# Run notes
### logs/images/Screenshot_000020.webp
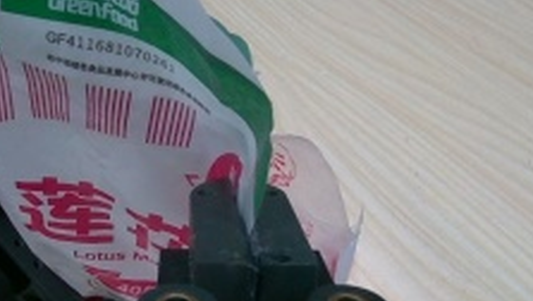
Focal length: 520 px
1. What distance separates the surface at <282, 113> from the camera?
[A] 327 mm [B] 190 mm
A
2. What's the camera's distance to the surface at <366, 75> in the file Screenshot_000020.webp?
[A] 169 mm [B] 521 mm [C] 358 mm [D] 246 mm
C
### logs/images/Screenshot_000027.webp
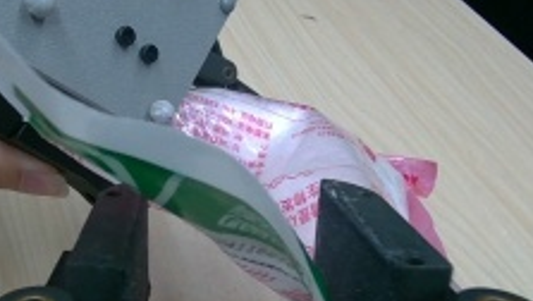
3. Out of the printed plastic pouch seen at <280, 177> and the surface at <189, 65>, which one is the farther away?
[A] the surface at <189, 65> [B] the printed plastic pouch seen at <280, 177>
B
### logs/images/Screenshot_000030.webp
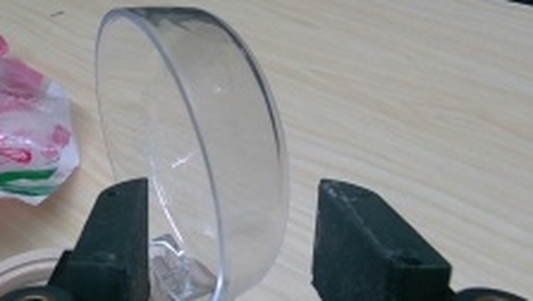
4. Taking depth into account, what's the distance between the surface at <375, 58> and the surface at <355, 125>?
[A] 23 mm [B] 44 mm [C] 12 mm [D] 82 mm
D
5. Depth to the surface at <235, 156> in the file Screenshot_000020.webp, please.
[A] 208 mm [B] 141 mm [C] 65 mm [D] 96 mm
D
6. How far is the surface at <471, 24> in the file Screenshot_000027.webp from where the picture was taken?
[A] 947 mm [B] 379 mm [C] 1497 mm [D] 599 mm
D
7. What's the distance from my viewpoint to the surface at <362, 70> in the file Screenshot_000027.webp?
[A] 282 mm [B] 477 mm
B
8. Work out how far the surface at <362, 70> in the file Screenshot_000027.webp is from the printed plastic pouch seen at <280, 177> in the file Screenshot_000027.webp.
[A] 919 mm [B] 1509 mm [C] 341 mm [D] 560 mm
C
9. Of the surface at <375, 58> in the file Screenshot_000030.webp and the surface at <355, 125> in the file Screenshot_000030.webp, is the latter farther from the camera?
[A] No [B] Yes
A
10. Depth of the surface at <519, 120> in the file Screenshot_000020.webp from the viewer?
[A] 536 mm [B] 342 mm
B
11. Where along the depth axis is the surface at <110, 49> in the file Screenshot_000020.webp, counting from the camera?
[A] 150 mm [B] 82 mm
B
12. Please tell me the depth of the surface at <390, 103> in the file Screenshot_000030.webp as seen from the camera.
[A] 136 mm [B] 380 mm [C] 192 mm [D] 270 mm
B
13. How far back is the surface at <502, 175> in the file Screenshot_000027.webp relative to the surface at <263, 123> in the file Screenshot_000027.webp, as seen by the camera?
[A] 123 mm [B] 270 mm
B
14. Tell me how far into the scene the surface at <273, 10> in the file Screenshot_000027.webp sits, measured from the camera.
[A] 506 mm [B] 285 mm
A
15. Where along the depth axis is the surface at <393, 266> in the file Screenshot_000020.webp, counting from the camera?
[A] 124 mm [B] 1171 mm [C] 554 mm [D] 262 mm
D
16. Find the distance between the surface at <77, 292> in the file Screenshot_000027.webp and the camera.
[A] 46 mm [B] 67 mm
B
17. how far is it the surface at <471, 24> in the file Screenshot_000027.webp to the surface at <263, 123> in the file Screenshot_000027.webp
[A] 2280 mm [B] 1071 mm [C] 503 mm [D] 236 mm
C
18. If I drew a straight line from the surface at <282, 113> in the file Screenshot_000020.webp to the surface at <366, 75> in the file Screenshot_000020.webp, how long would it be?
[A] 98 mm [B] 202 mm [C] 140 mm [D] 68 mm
D
